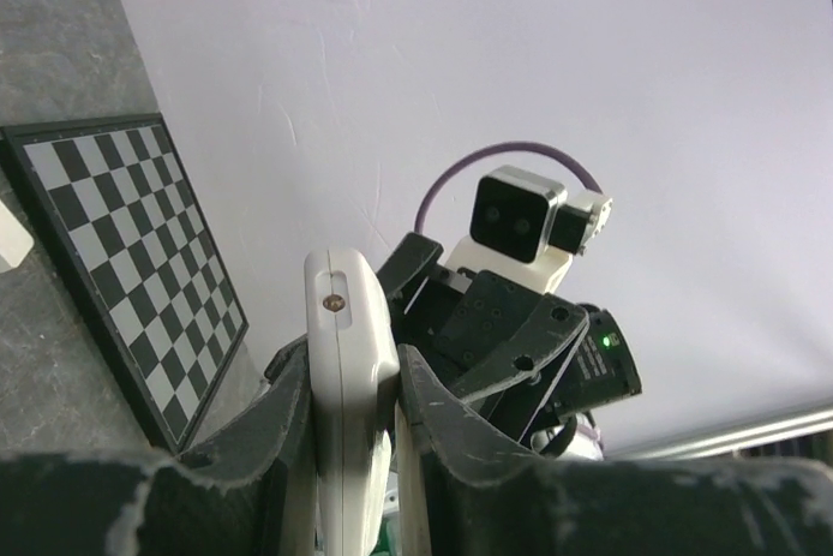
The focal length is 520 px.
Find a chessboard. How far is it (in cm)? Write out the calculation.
Pixel: (94, 171)
Opposite edges: (73, 123), (210, 398)
Apparent span = √((210 - 73)² + (398 - 123)²) = 307 px
Actual span ≈ 30.7 cm
Distance from the camera = focal length × actual span / apparent span = 520 × 30.7 / 307 = 52.0 cm
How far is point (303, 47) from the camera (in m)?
0.738
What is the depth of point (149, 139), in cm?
61.2
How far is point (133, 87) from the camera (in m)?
0.657
